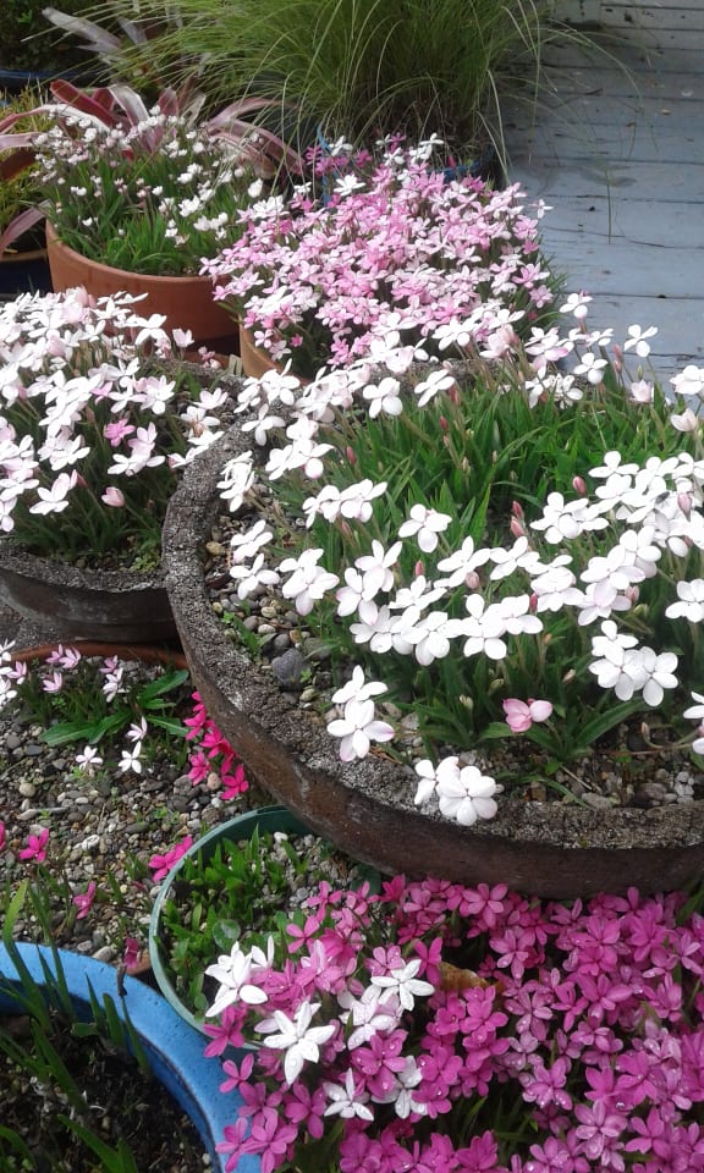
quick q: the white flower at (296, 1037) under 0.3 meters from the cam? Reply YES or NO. NO
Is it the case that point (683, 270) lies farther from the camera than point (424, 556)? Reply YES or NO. YES
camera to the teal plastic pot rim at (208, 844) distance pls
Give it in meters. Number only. 0.678
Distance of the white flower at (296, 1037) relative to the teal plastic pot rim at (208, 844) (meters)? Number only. 0.179
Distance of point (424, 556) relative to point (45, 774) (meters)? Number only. 0.284
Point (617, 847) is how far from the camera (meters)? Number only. 0.540
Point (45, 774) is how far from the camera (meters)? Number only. 0.775
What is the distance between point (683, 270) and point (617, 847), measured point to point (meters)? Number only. 0.575
